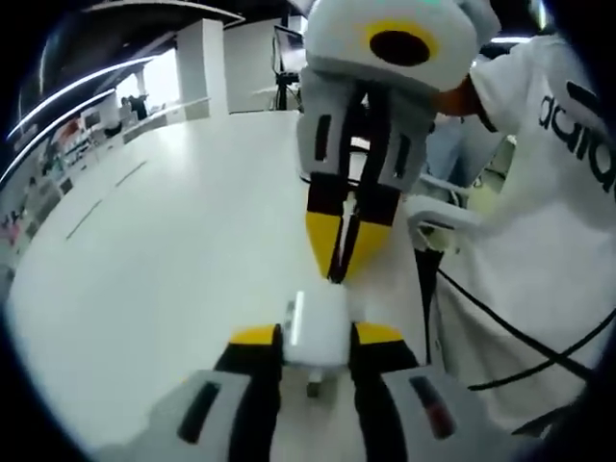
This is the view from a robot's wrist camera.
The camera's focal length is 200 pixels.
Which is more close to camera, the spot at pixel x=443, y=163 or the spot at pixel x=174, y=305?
The spot at pixel x=174, y=305.
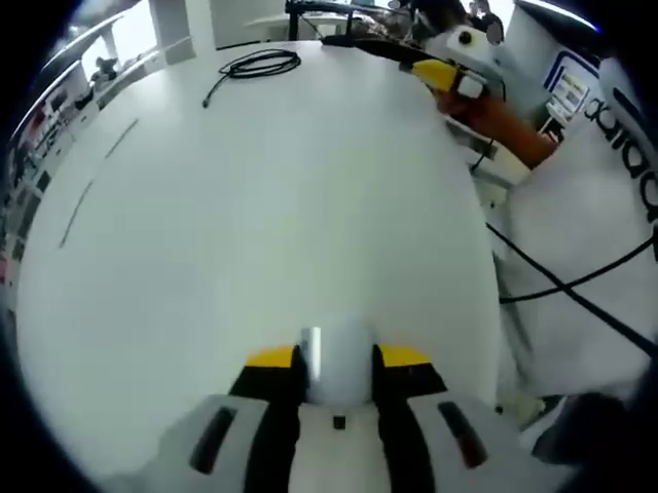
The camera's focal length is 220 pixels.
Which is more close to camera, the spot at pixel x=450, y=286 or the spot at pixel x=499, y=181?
The spot at pixel x=450, y=286.
